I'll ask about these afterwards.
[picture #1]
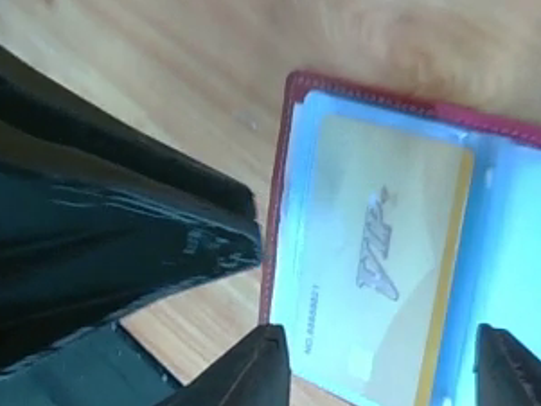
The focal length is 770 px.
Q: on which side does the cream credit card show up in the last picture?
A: right
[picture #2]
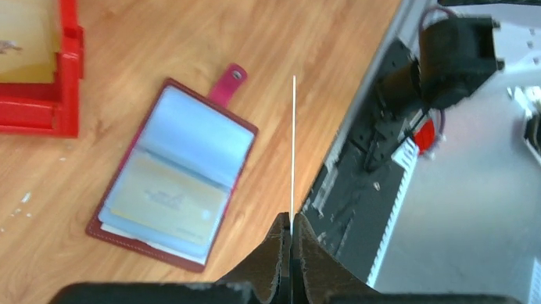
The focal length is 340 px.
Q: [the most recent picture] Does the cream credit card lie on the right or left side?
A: left
